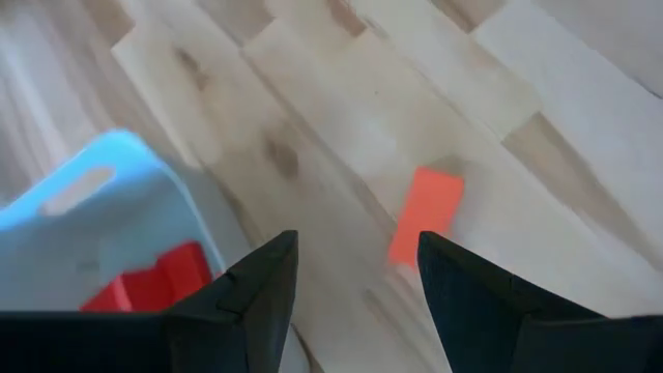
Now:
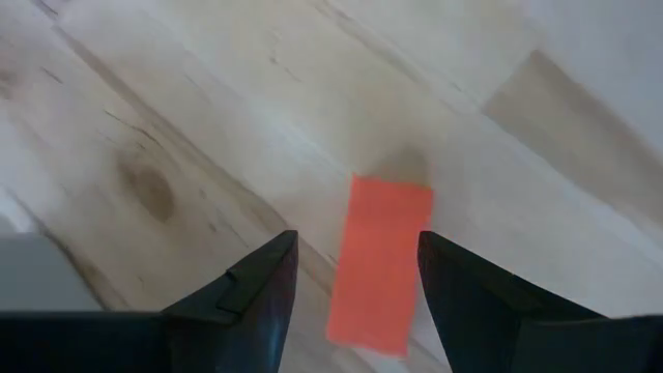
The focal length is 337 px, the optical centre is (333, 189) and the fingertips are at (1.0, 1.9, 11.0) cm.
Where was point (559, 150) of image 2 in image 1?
[547, 175]
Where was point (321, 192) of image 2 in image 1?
[394, 173]
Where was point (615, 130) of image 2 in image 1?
[583, 169]
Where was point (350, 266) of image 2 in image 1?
[407, 224]
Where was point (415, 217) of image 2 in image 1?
[451, 199]
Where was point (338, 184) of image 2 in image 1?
[405, 170]
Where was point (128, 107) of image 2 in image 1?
[279, 106]
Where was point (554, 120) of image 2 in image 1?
[545, 156]
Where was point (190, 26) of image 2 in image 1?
[325, 63]
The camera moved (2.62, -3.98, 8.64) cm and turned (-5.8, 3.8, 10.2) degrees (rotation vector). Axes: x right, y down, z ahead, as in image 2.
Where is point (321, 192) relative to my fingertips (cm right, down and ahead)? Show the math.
Match in image 1: (394, 173)
Lens distortion: small
Without the rotation = (394, 173) rotated by (5.8, -3.8, -10.2) degrees = (365, 130)
Shift in y = 130 - 192 = -62 px
Pixels from centre = 130 - 189 = -59 px
Depth = (focal length · move down - pixels from centre · move ahead) / shift = (337 · (-3.98) - (-59) · 8.64) / (-62) = (-1341.26 - (-509.76)) / (-62) = -831.5 / (-62) = 13.4 cm
Right of the camera = (x - centre x) · depth / focal length = (321 - 333) · 13.4 / 337 = -0.5 cm
Down from the camera = (y - centre y) · depth / focal length = (192 - 189) · 13.4 / 337 = 0.1 cm
From the fingertips = (right, down, depth) - fingertips = (-0.5, 0.1, 13.4) - (1.0, 1.9, 11.0) = (-1.5, -1.8, 2.4) cm
Between the fingers? no
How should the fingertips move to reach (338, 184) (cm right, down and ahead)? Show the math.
Match in image 1: (405, 170)
Lens distortion: small
Without the rotation = (405, 170) rotated by (5.8, -3.8, -10.2) degrees = (375, 125)
Shift in y = 125 - 184 = -59 px
Pixels from centre = 125 - 189 = -64 px
Depth = (focal length · move down - pixels from centre · move ahead) / shift = (337 · (-3.98) - (-64) · 8.64) / (-59) = (-1341.26 - (-552.96)) / (-59) = -788.3 / (-59) = 13.4 cm
Right of the camera = (x - centre x) · depth / focal length = (338 - 333) · 13.4 / 337 = 0.2 cm
Down from the camera = (y - centre y) · depth / focal length = (184 - 189) · 13.4 / 337 = -0.2 cm
From the fingertips = (right, down, depth) - fingertips = (0.2, -0.2, 13.4) - (1.0, 1.9, 11.0) = (-0.8, -2.1, 2.4) cm
Between the fingers? no
